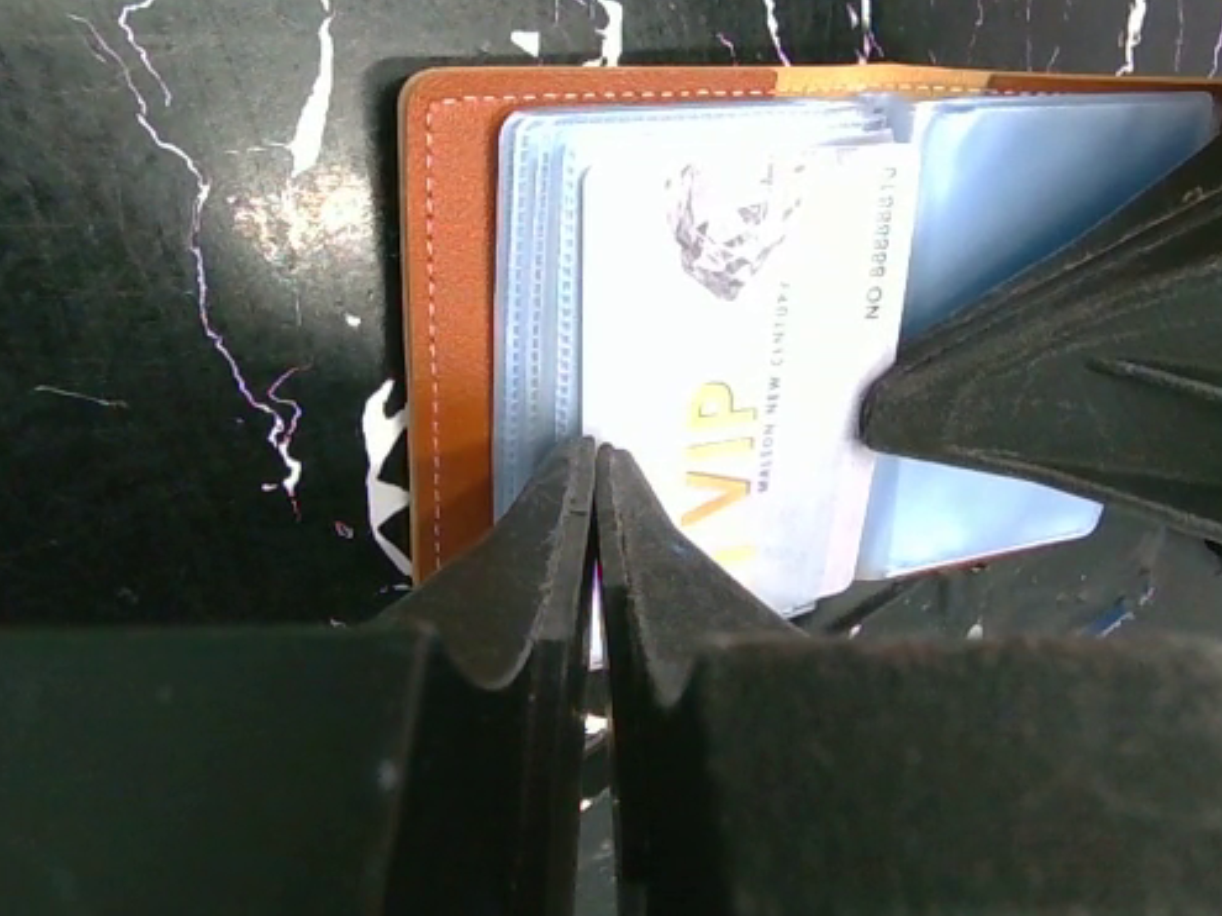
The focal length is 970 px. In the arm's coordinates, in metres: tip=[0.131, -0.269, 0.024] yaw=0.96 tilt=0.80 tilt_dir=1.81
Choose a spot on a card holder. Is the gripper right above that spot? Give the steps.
Card holder: pixel (455, 107)
Going straight down, the gripper lands at: (550, 442)
Offset right in the picture ≈ -0.018 m
Offset up in the picture ≈ 0.053 m
Picture right, in the arm's axes = (cos(yaw), sin(yaw)) = (cos(0.96), sin(0.96)) = (0.574, 0.819)
Picture up, in the arm's axes = (-sin(yaw), cos(yaw)) = (-0.819, 0.574)
Move = offset right × picture right + offset up × picture up = -0.018 × (0.574, 0.819) + 0.053 × (-0.819, 0.574) = (-0.054, 0.016) m
Goal = tip + move = (0.131, -0.269) + (-0.054, 0.016) = (0.077, -0.253) m
Distance to move = √((-0.054)² + 0.016²) = 0.056 m
Lined up (within 0.02 m)? 0.056 ≥ 0.02, so no
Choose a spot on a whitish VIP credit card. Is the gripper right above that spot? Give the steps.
Whitish VIP credit card: pixel (746, 275)
Going straight down, the gripper lands at: (550, 442)
Offset right in the picture ≈ 0.024 m
Offset up in the picture ≈ 0.028 m
Picture right, in the arm's axes = (cos(yaw), sin(yaw)) = (cos(0.96), sin(0.96)) = (0.574, 0.819)
Picture up, in the arm's axes = (-sin(yaw), cos(yaw)) = (-0.819, 0.574)
Move = offset right × picture right + offset up × picture up = 0.024 × (0.574, 0.819) + 0.028 × (-0.819, 0.574) = (-0.009, 0.036) m
Goal = tip + move = (0.131, -0.269) + (-0.009, 0.036) = (0.122, -0.233) m
Distance to move = √((-0.009)² + 0.036²) = 0.037 m
Lined up (within 0.02 m)? 0.037 ≥ 0.02, so no
